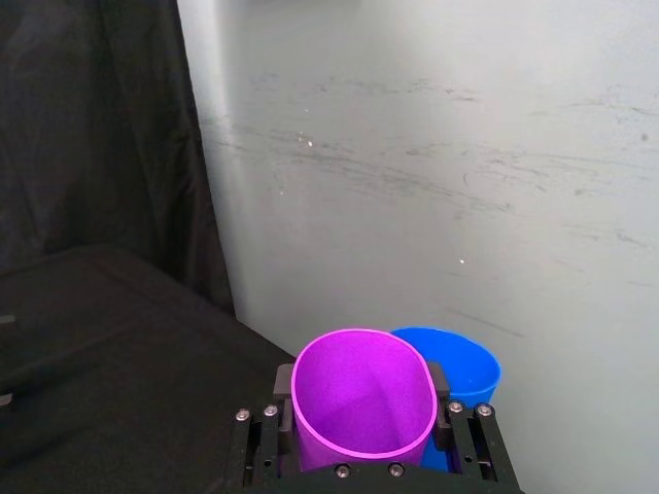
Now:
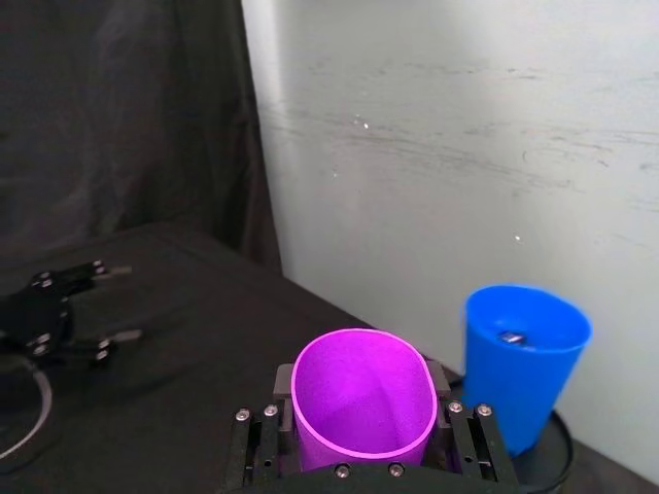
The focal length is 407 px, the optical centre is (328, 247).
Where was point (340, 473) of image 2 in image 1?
on the gripper
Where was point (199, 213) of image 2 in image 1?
[137, 234]
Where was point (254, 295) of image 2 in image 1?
[181, 330]
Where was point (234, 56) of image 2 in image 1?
[172, 68]
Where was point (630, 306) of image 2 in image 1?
[571, 331]
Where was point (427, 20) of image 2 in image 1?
[366, 37]
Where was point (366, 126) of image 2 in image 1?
[310, 143]
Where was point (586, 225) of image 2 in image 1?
[526, 250]
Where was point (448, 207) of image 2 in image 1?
[393, 228]
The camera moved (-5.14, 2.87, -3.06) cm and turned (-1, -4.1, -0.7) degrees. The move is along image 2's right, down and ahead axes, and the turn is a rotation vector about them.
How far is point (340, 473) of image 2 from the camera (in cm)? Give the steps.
Match in image 1: it moves with the camera, so can't triangulate
Estimated depth ≈ 10.2 cm
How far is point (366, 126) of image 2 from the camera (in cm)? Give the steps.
Match in image 1: (310, 143)
Lens distortion: small
With the camera's turn undone = (310, 143) rotated by (1, 4.1, 0.7) degrees = (340, 135)
Shift in x = 340 - 366 = -26 px
Pixels from centre = 340 - 328 = 12 px
Depth = (focal length · move right - pixels from centre · move ahead) / shift = (407 · (-5.14) - 12 · (-3.06)) / (-26) = (-2091.98 - (-36.72)) / (-26) = -2055.26 / (-26) = 79.0 cm
